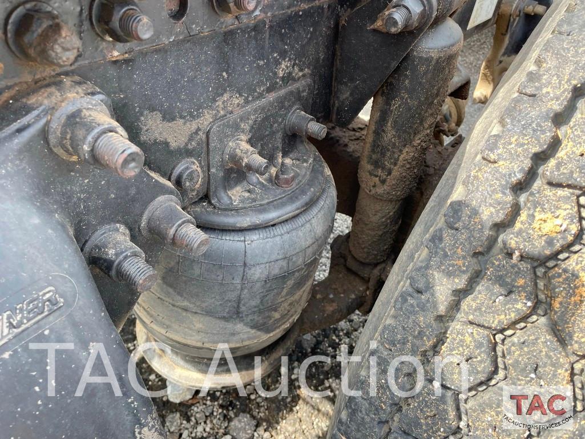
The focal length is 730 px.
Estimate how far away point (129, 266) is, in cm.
53.8
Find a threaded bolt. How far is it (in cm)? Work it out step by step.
Pixel: (118, 154)
Opposite edges: (96, 140), (141, 168)
Apparent span = sqrt((141 - 96)^2 + (168 - 140)^2) = 53 px
Actual span ≈ 3.5 cm
Depth = focal length * actual span / apparent span = 730 * 3.5 / 53 = 48.2 cm
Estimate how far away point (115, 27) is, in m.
0.501
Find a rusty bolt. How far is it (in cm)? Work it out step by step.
Pixel: (92, 137)
Opposite edges: (52, 113), (141, 167)
Apparent span = sqrt((141 - 52)^2 + (167 - 113)^2) = 104 px
Actual span ≈ 6.9 cm
Depth = focal length * actual span / apparent span = 730 * 6.9 / 104 = 48.4 cm
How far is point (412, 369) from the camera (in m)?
0.566
